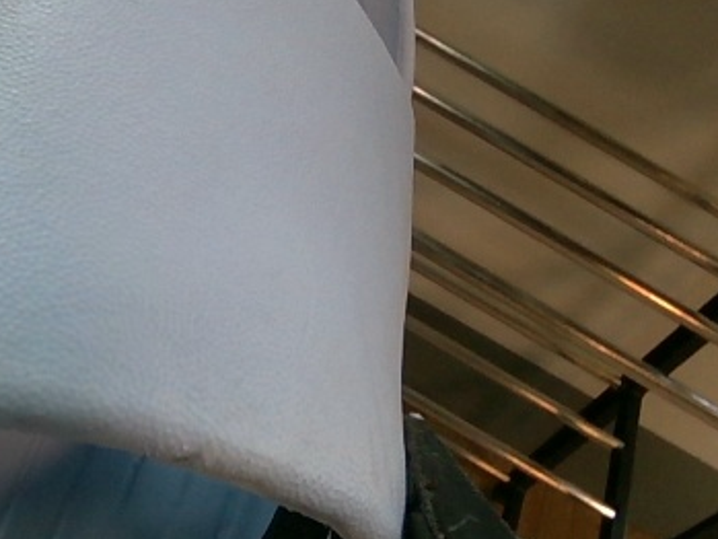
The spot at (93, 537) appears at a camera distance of 123 millimeters.
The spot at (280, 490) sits 67 millimeters from the camera.
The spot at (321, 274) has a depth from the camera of 78 millimeters.
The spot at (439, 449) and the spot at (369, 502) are 14 millimeters apart.
